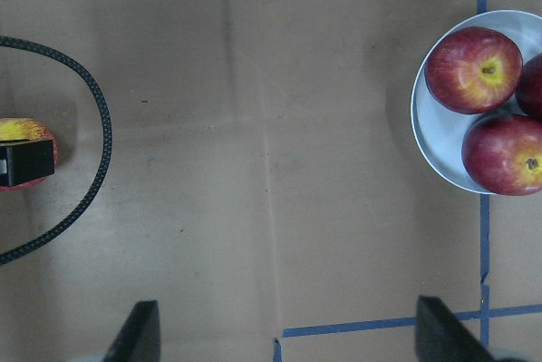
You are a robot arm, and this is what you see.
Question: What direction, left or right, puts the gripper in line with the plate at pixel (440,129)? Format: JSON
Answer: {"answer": "right"}

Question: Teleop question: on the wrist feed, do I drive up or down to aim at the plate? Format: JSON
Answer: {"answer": "up"}

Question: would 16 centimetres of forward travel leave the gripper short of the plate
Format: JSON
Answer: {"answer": true}

